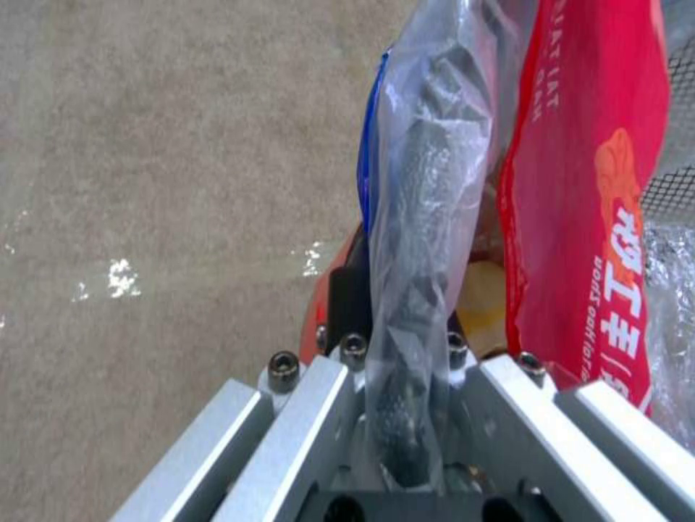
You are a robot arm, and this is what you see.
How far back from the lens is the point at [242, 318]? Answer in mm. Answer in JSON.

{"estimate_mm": 473}

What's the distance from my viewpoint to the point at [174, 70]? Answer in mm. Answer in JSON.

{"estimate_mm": 628}

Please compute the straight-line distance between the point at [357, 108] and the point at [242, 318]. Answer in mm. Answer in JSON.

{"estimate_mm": 400}

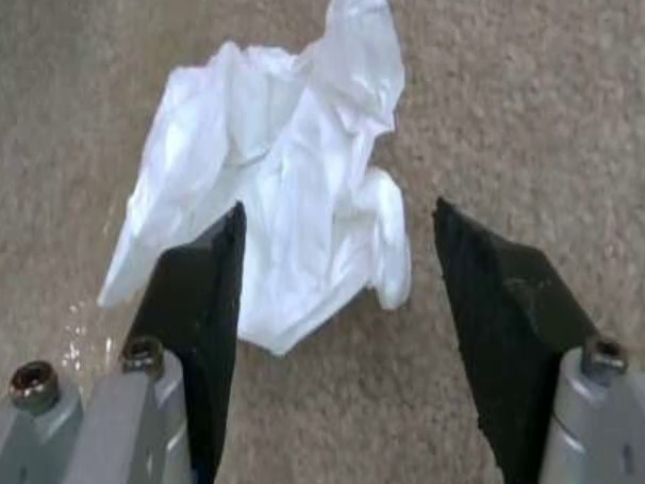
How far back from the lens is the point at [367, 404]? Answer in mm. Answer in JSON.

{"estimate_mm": 139}

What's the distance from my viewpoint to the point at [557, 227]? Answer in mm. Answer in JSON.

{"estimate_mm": 136}

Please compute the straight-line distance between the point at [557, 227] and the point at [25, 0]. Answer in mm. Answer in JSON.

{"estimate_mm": 243}

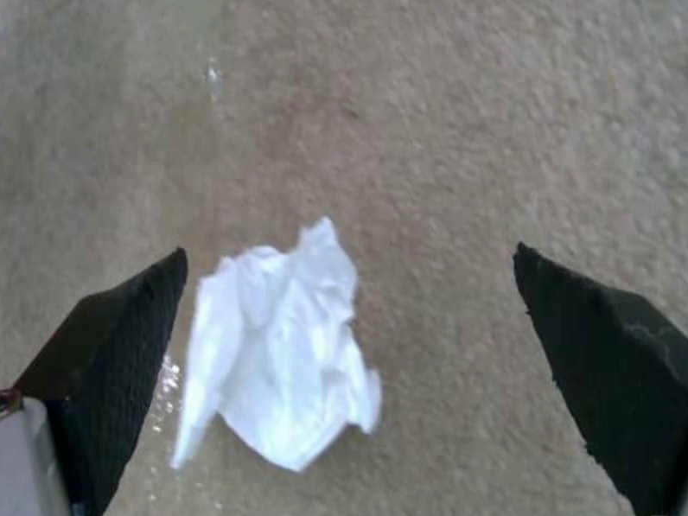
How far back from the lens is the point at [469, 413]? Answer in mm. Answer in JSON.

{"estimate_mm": 163}

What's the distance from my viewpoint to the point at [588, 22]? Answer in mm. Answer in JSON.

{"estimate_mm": 177}

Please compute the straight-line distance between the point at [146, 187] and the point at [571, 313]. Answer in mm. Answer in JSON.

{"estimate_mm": 217}

